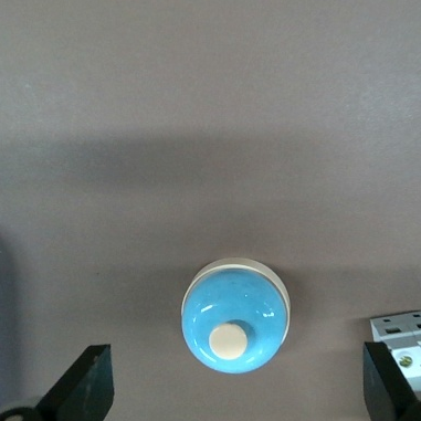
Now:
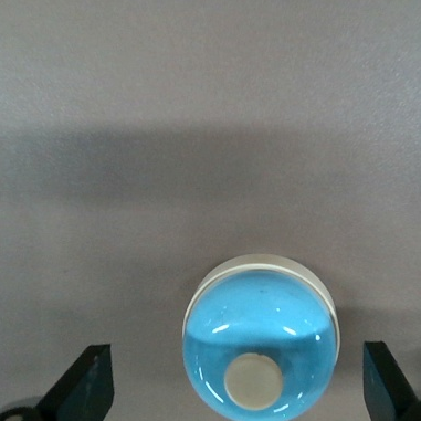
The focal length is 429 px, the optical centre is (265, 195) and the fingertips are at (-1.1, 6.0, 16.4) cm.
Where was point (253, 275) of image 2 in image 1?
[228, 272]
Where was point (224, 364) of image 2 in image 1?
[209, 330]
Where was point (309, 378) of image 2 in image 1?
[268, 340]
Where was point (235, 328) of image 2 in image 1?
[216, 308]
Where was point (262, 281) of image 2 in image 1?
[234, 276]
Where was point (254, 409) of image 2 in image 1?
[230, 360]
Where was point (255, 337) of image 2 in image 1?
[229, 313]
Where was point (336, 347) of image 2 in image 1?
[287, 320]
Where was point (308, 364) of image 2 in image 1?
[267, 331]
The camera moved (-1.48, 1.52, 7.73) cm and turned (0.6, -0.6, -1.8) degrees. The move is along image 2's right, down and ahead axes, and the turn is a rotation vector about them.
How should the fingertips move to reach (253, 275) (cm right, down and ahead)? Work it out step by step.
In image 1: (228, 272)
Lens distortion: small
With the camera's turn undone = (228, 272) rotated by (-0.6, 0.6, 1.8) degrees = (230, 275)
Disparity in x = 230 - 253 = -23 px
Pixels from centre = 230 - 265 = -35 px
Depth = (focal length * move right - pixels from centre * move ahead) / disparity = (429 * (-1.48) - (-35) * 7.73) / (-23) = (-634.92 - (-270.55)) / (-23) = -364.37 / (-23) = 15.8 cm
Right of the camera = (x - centre x) * depth / focal length = (253 - 265) * 15.8 / 429 = -0.4 cm
Down from the camera = (y - centre y) * depth / focal length = (275 - 195) * 15.8 / 429 = 2.9 cm
From the fingertips = (right, down, depth) - fingertips = (-0.4, 2.9, 15.8) - (-1.1, 6.0, 16.4) = (0.7, -3.1, -0.6) cm
Would the fingertips close on that exact spot? no
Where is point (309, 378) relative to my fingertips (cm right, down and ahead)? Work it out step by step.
In image 1: (268, 340)
Lens distortion: small
With the camera's turn undone = (268, 340) rotated by (-0.6, 0.6, 1.8) degrees = (268, 345)
Disparity in x = 268 - 309 = -41 px
Pixels from centre = 268 - 265 = 3 px
Depth = (focal length * move right - pixels from centre * move ahead) / disparity = (429 * (-1.48) - 3 * 7.73) / (-41) = (-634.92 - 23.19) / (-41) = -658.11 / (-41) = 16.1 cm
Right of the camera = (x - centre x) * depth / focal length = (309 - 265) * 16.1 / 429 = 1.7 cm
Down from the camera = (y - centre y) * depth / focal length = (378 - 195) * 16.1 / 429 = 6.9 cm
From the fingertips = (right, down, depth) - fingertips = (1.7, 6.9, 16.1) - (-1.1, 6.0, 16.4) = (2.8, 0.9, -0.3) cm
Would the fingertips close on that exact spot? maybe
